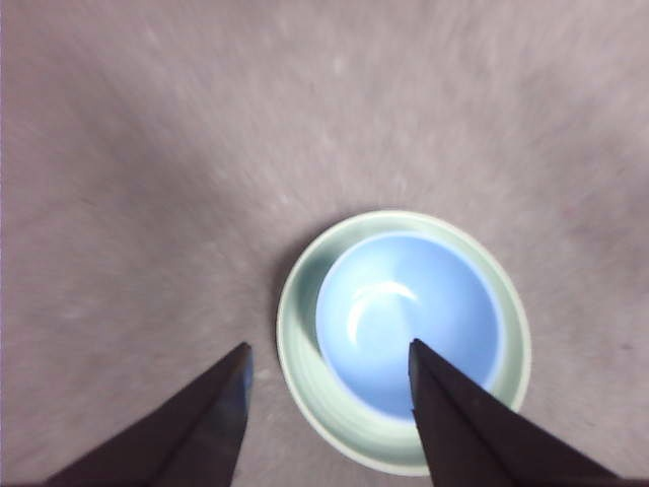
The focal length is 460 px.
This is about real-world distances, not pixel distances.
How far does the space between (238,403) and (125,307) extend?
282 millimetres

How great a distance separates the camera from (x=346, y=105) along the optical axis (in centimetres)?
45.5

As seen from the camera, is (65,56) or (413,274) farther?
(65,56)

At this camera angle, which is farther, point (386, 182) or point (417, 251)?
point (386, 182)

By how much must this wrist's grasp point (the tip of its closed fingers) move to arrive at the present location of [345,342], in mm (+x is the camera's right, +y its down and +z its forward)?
(10, 49, 246)

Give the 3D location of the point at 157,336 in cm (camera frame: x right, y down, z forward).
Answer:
(-13.2, 7.0, 35.0)

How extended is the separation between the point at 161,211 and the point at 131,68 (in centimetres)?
14.9

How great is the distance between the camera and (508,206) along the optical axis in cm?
44.6

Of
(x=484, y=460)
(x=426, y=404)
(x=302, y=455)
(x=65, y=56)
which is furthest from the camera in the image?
(x=65, y=56)

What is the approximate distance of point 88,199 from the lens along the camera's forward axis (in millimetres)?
379

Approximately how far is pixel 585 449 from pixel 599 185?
0.257 metres

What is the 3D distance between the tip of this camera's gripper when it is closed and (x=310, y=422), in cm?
22.5

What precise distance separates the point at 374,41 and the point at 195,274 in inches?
12.09

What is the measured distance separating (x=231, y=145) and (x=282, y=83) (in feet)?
0.281

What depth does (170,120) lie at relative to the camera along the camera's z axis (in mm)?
418

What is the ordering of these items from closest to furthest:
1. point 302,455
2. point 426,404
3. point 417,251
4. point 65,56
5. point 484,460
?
point 484,460 < point 426,404 < point 302,455 < point 417,251 < point 65,56

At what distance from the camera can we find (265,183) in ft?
1.349

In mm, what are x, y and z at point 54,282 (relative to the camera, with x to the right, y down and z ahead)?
(-211, 29, 351)

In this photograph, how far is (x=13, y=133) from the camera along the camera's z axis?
1.275 feet

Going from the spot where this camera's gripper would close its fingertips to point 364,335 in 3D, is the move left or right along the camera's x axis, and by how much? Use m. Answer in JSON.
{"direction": "right", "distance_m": 0.025}

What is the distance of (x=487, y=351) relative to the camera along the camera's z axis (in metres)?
0.339

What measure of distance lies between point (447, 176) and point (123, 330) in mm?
315

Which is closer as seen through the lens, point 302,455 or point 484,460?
point 484,460

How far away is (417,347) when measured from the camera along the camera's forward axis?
114 mm

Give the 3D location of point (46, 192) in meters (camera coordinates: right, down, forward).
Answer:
(-0.232, -0.042, 0.375)

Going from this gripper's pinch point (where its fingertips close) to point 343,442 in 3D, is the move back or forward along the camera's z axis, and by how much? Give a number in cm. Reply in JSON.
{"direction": "forward", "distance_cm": 20.4}

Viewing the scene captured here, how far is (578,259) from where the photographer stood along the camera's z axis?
1.436ft
